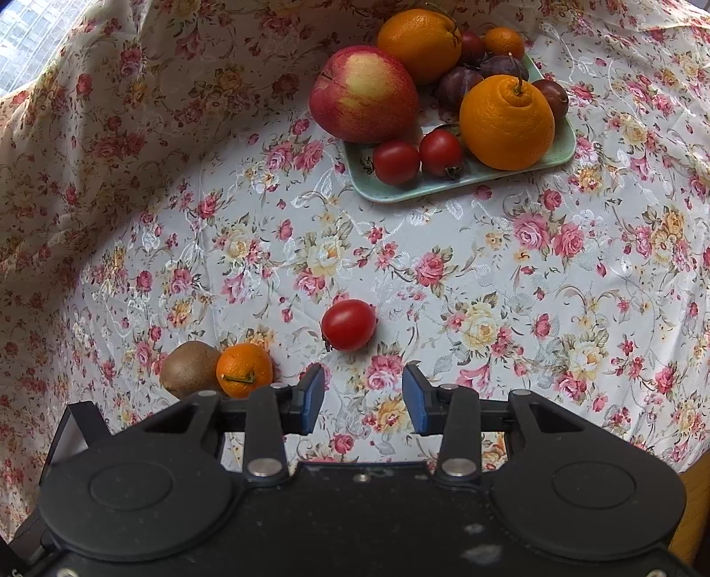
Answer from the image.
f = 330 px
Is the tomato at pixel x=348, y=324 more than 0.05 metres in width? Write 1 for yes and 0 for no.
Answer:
0
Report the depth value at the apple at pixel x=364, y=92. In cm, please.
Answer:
17.9 centimetres.
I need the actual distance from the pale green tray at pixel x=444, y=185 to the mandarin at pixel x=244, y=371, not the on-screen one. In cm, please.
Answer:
19.2 centimetres.
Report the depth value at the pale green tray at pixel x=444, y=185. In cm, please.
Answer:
22.1 centimetres.
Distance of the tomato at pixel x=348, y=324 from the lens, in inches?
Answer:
8.3 inches.
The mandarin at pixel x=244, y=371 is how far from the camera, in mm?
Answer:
216 millimetres.
